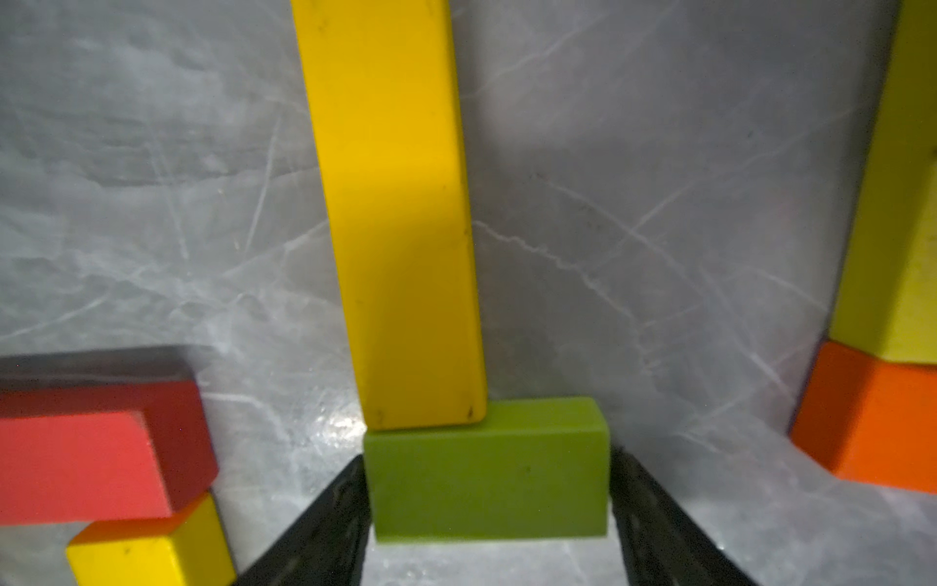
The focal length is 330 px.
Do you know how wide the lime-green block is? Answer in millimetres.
30 mm
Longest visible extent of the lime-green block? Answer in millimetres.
59 mm
